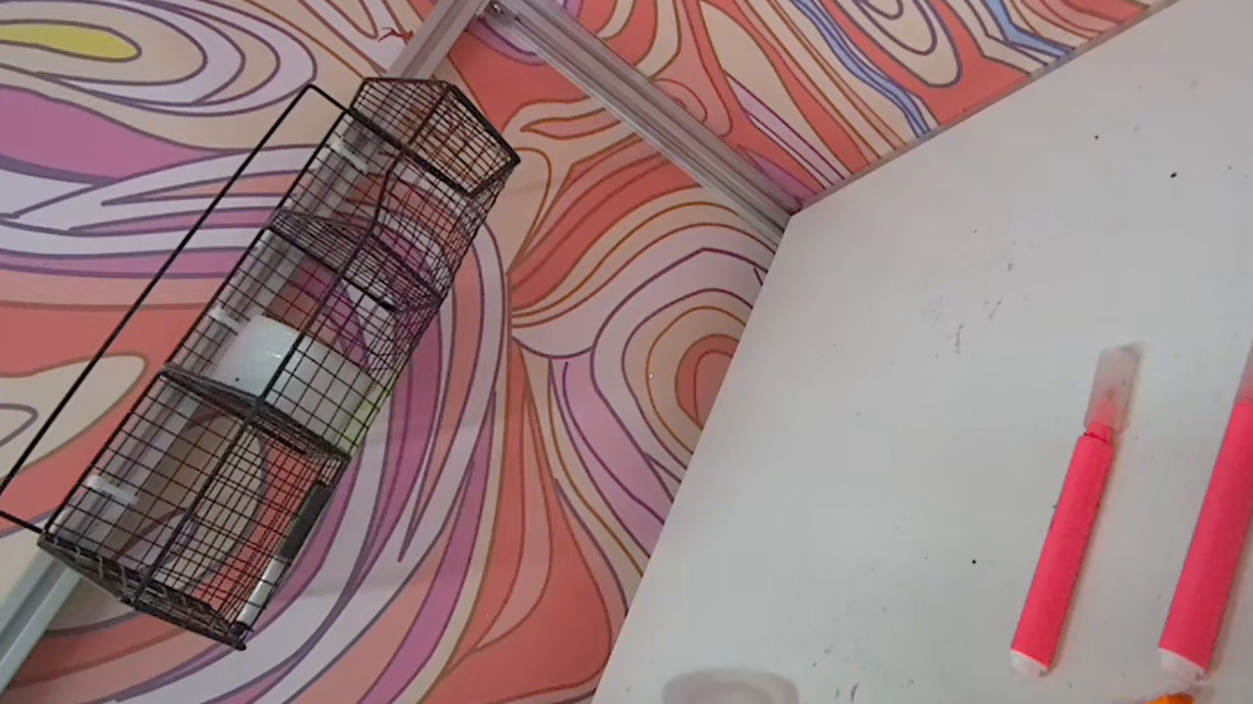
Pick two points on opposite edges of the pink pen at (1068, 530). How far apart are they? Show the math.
Real span ≈ 14.2 cm
Edges: (1027, 673), (1122, 347)
Span in the image = √((1122 - 1027)² + (673 - 347)²) = 340 px
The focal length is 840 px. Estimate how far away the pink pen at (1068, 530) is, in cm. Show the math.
Depth = focal length · real span / span in the image = 840 · 14.2 / 340 = 35.1 cm
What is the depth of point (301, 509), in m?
0.544
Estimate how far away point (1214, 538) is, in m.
0.303
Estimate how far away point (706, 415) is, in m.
0.838
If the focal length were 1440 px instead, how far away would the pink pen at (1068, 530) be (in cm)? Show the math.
Depth = focal length · real span / span in the image = 1440 · 14.2 / 340 = 60.1 cm
